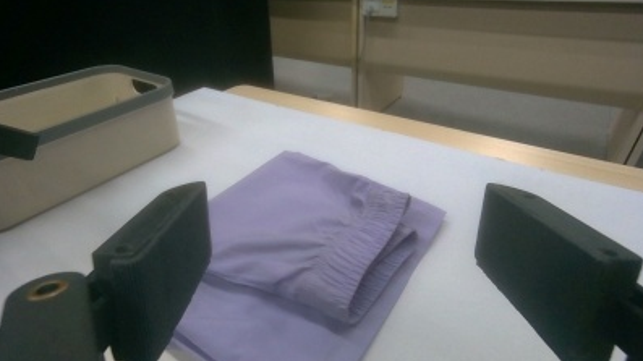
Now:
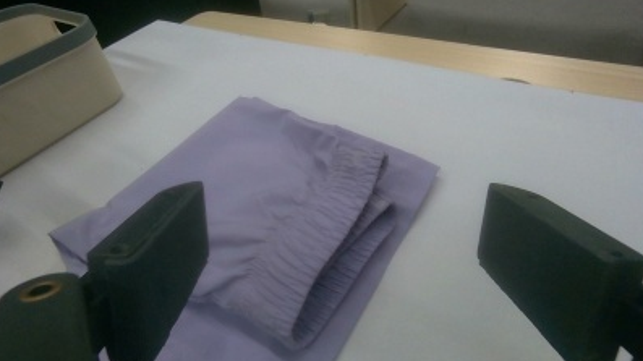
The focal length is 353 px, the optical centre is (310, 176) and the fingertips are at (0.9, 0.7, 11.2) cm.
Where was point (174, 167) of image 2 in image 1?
[233, 198]
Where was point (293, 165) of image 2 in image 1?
[335, 202]
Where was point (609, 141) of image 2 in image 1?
[571, 205]
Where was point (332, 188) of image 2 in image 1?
[369, 217]
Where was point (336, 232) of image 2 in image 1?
[376, 244]
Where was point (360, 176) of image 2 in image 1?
[391, 209]
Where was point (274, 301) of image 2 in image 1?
[335, 285]
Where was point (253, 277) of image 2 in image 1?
[317, 269]
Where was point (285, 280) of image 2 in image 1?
[343, 271]
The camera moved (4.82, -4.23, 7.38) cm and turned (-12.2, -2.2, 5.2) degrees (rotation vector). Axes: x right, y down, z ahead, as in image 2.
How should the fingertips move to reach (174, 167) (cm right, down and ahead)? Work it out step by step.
Same point in image 1: (233, 198)
Lens distortion: small
Without the rotation = (233, 198) rotated by (12.2, 2.2, -5.2) degrees = (245, 129)
Parallax in x = 245 - 174 = 71 px
Pixels from centre = 245 - 310 = -65 px
Depth = (focal length · move right - pixels from centre · move ahead) / parallax = (353 · 4.82 - (-65) · 7.38) / 71 = (1701.46 - (-479.7)) / 71 = 2181.16 / 71 = 30.7 cm
Right of the camera = (x - centre x) · depth / focal length = (174 - 310) · 30.7 / 353 = -11.8 cm
Down from the camera = (y - centre y) · depth / focal length = (167 - 176) · 30.7 / 353 = -0.8 cm
From the fingertips = (right, down, depth) - fingertips = (-11.8, -0.8, 30.7) - (0.9, 0.7, 11.2) = (-12.7, -1.5, 19.5) cm
Would closing now pinch that exact spot? no
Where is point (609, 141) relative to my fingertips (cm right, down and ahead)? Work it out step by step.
Same point in image 1: (571, 205)
Lens distortion: small
Without the rotation = (571, 205) rotated by (12.2, 2.2, -5.2) degrees = (594, 104)
Parallax in y = 104 - 141 = -37 px
Pixels from centre = 104 - 176 = -72 px
Depth = (focal length · move down - pixels from centre · move ahead) / parallax = (353 · (-4.23) - (-72) · 7.38) / (-37) = (-1493.19 - (-531.36)) / (-37) = -961.83 / (-37) = 26.0 cm
Right of the camera ≈ 22.3 cm
Down from the camera ≈ -2.6 cm
From the fingertips = (right, down, depth) - fingertips = (22.3, -2.6, 26.0) - (0.9, 0.7, 11.2) = (21.4, -3.3, 14.8) cm
Would closing now pinch that exact spot? no
